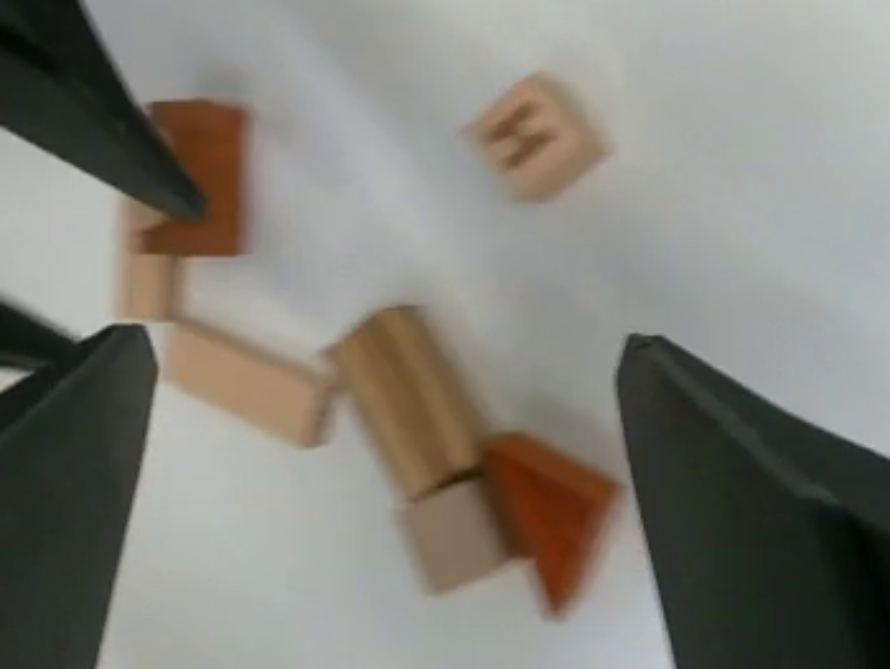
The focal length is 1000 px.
Operator: Using the usual image convention with the origin at the top-left corner, which has a smaller row index: the reddish-brown block at pixel (555, 497) or the small cube at pixel (537, 138)? Format: JSON
Robot: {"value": "the small cube"}
Operator: Suppose a tracker confused the two and placed the tan block at pixel (283, 395) at the small cube at pixel (537, 138)'s location. In the image, is its error toward the left or right? Format: JSON
Robot: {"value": "right"}
Operator: Which side of the tan block at pixel (283, 395) is the inner side, facing the reddish-brown block at pixel (555, 497), in the image, right or left? Format: JSON
Robot: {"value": "right"}
